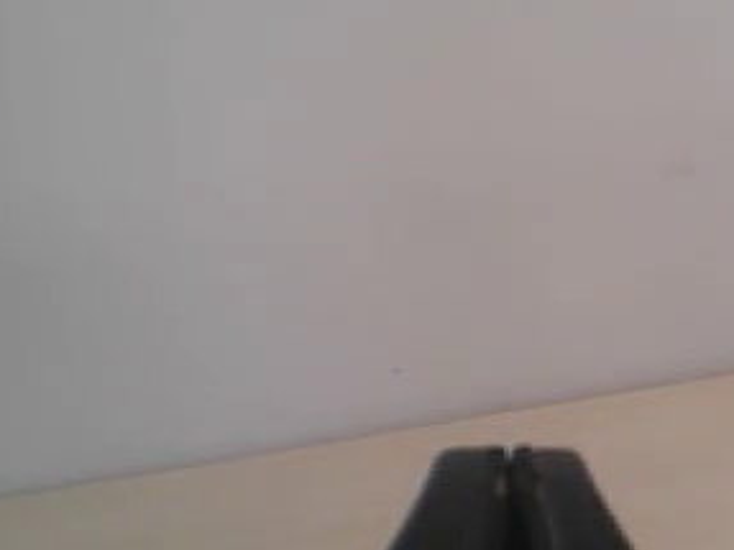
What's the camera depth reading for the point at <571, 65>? The distance between the camera and the point at <571, 65> comes out to 60 centimeters.
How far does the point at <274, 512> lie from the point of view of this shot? By my estimate, the point at <274, 512> is 65 centimeters from the camera.
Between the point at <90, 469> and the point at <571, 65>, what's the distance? The segment joining the point at <90, 469> and the point at <571, 65> has a length of 34 centimeters.
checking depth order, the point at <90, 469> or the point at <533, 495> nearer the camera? Of the two, the point at <90, 469> and the point at <533, 495>, the one nearest the camera is the point at <533, 495>.
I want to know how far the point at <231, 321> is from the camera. From the lens, the point at <231, 321> is about 68 centimeters away.
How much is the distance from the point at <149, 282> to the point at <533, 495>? The point at <149, 282> and the point at <533, 495> sit about 58 centimeters from each other.
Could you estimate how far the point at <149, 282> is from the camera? Measured from the camera, the point at <149, 282> is 67 centimeters away.
